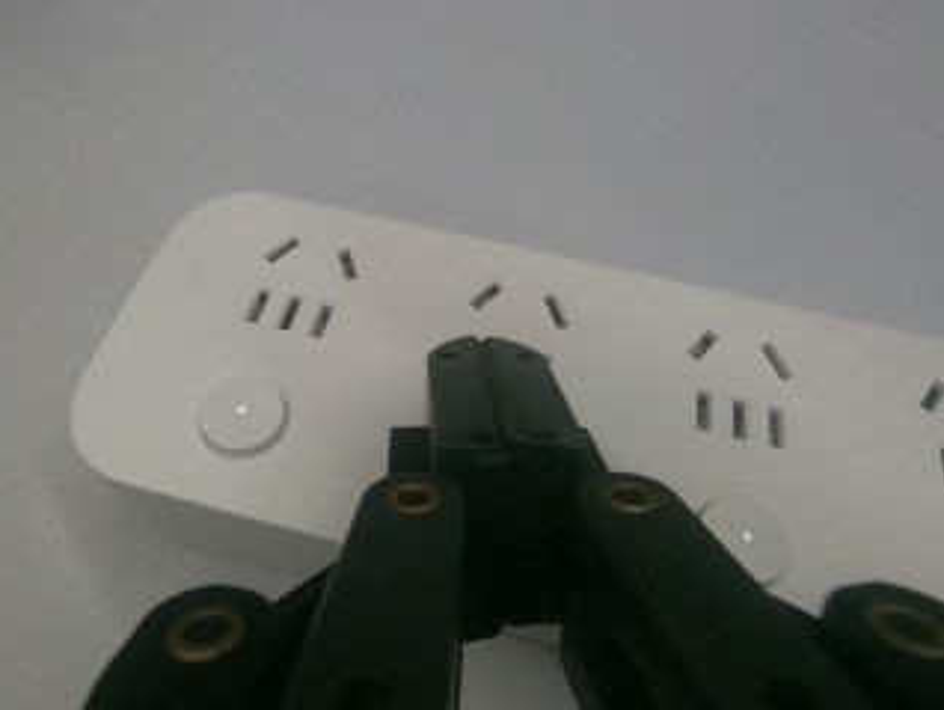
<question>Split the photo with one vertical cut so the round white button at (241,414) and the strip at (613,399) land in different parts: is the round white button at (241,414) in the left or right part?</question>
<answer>left</answer>
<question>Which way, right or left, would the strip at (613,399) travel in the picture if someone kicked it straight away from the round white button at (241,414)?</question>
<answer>right</answer>
